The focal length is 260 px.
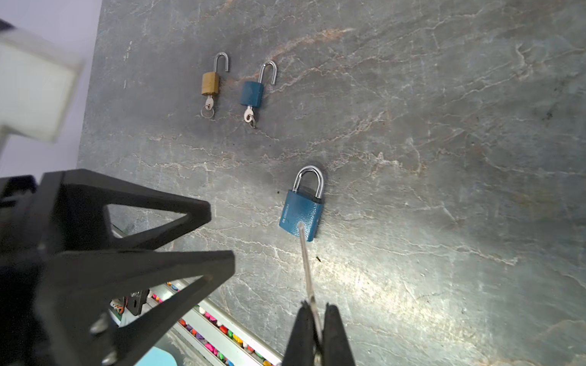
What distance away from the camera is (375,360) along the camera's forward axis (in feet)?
0.676

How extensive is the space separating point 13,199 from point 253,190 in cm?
17.8

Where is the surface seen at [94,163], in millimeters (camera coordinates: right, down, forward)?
(-384, -37, 541)

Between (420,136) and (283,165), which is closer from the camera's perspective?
(420,136)

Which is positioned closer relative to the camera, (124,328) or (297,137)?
(124,328)

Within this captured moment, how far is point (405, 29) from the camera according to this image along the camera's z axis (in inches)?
7.84

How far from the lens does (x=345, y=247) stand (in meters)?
0.224

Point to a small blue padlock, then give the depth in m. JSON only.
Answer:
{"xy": [252, 93], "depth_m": 0.284}

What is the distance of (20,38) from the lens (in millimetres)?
86

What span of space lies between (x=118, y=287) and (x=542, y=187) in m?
0.233

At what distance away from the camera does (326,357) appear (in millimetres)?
66

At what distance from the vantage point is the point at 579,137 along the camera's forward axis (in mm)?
138

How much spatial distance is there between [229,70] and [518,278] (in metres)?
0.335

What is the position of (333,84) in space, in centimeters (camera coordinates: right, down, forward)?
(3.9, -8.7, 23.6)

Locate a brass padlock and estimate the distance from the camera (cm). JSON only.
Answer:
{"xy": [211, 83], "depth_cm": 32.6}

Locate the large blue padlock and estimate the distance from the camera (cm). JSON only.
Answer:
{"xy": [301, 210], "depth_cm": 23.6}

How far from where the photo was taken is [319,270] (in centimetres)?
23.8

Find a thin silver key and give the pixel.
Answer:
(306, 259)

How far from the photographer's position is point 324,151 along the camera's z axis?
240 mm

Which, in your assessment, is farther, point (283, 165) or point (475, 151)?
point (283, 165)

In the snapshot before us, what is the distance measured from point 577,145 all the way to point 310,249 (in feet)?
0.662
